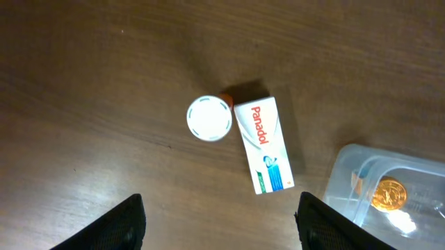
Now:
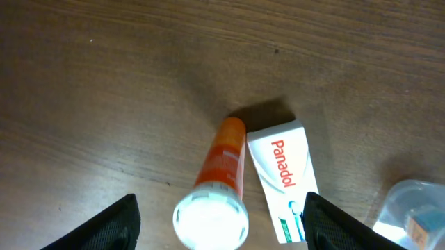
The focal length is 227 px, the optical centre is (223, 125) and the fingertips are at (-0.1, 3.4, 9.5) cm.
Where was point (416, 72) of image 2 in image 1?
[352, 65]
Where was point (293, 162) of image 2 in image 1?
[267, 124]
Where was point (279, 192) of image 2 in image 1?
[257, 148]
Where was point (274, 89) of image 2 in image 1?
[255, 73]
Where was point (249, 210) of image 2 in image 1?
[234, 171]
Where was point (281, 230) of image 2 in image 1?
[258, 181]
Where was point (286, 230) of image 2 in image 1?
[261, 181]
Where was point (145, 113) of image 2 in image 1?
[157, 88]
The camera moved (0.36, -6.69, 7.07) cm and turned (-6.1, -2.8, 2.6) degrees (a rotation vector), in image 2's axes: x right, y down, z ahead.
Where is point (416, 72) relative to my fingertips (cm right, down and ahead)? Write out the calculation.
In image 1: (352, 65)
Lens distortion: small
Without the rotation = (352, 65) rotated by (6.1, 2.8, -2.6) degrees = (369, 29)
Shift in x = 369 - 416 = -47 px
Pixels from centre = 369 - 223 = 146 px
Depth = (focal length · move right - pixels from centre · move ahead) / shift = (227 · 0.36 - 146 · 7.07) / (-47) = (81.72 - 1032.22) / (-47) = -950.5 / (-47) = 20.2 cm
Right of the camera ≈ 17.5 cm
Down from the camera ≈ -4.8 cm
Offset = (right, down, depth) - fingertips = (17.5, -4.8, 20.2) - (-0.1, 3.4, 9.5) = (17.6, -8.2, 10.7) cm
Between the fingers? no
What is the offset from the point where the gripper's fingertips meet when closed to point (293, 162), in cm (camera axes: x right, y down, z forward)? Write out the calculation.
In image 1: (267, 124)
Lens distortion: small
Without the rotation = (267, 124) rotated by (6.1, 2.8, -2.6) degrees = (278, 97)
Shift in y = 97 - 162 = -65 px
Pixels from centre = 97 - 125 = -28 px
Depth = (focal length · move down - pixels from centre · move ahead) / shift = (227 · (-6.69) - (-28) · 7.07) / (-65) = (-1518.63 - (-197.96)) / (-65) = -1320.67 / (-65) = 20.3 cm
Right of the camera = (x - centre x) · depth / focal length = (293 - 223) · 20.3 / 227 = 6.3 cm
Down from the camera = (y - centre y) · depth / focal length = (162 - 125) · 20.3 / 227 = 3.3 cm
Offset = (right, down, depth) - fingertips = (6.3, 3.3, 20.3) - (-0.1, 3.4, 9.5) = (6.4, -0.1, 10.8) cm
Between the fingers? no
